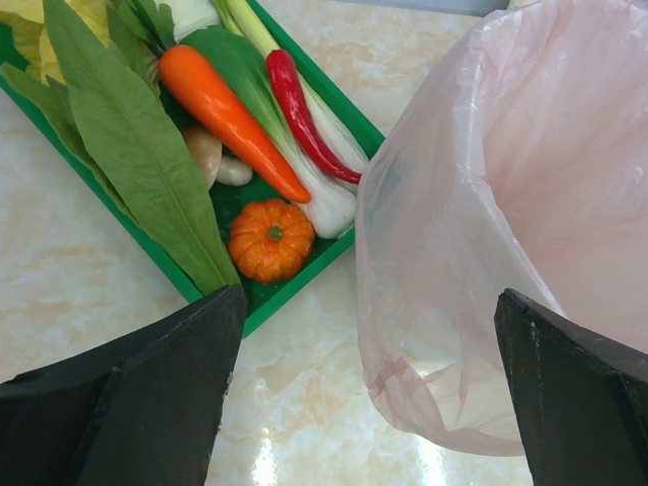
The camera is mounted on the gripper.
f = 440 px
how far is the point at (x=449, y=109) from the point at (x=579, y=33) in real life
A rough figure will do. -> ~13cm
Between the point at (x=22, y=190) and the point at (x=579, y=33), what's closest to the camera? -> the point at (x=579, y=33)
Tell me the depth offset from the point at (x=449, y=109) to the point at (x=583, y=256). A rough figure will do. -> ~13cm
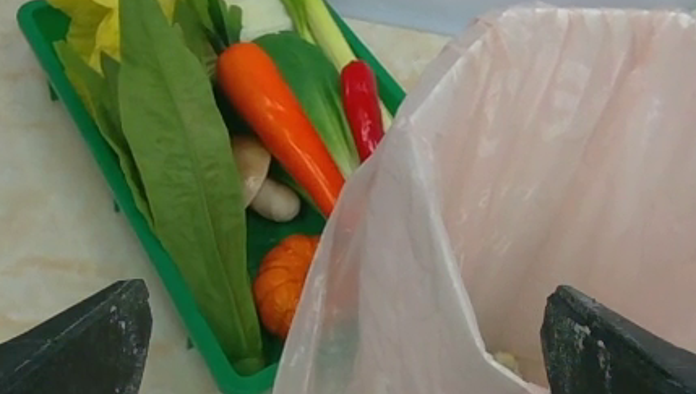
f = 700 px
how far is the point at (x=2, y=203) from the point at (x=518, y=117) in real life
A rough figure will do. -> ~39cm
Between the point at (x=403, y=26) and the point at (x=683, y=83), what's closest to the camera? -> the point at (x=683, y=83)
Tell me the depth offset from the point at (x=571, y=364) to the point at (x=2, y=203). A rough figure will do. -> ~39cm
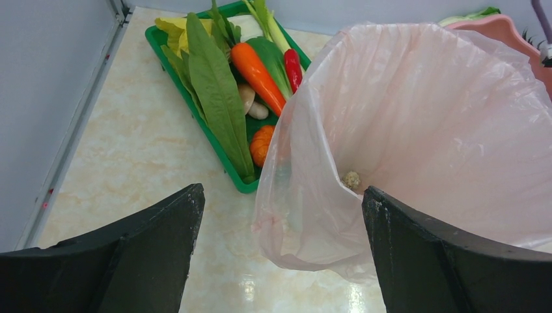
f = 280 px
how far is the point at (x=189, y=85) from the point at (x=226, y=141) in real life
A rough figure will do. -> ~11cm
Between the point at (x=319, y=184) and the point at (x=87, y=132), what's closest to the camera? -> the point at (x=319, y=184)
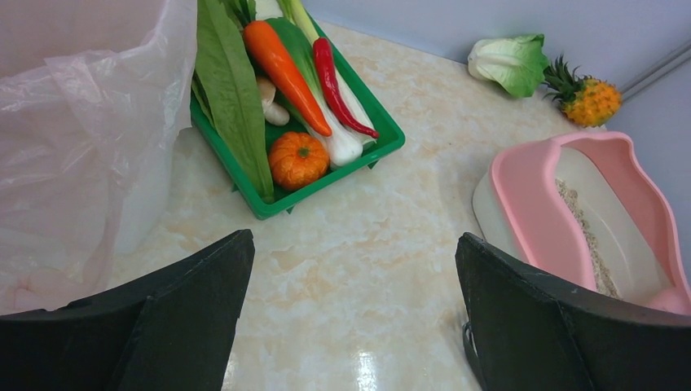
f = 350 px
how far is the point at (x=566, y=29) from the point at (x=446, y=358) in real life
A rough figure will do. -> ~69cm
Between the point at (x=4, y=221) and the point at (x=446, y=358), what's closest to the camera? -> the point at (x=4, y=221)
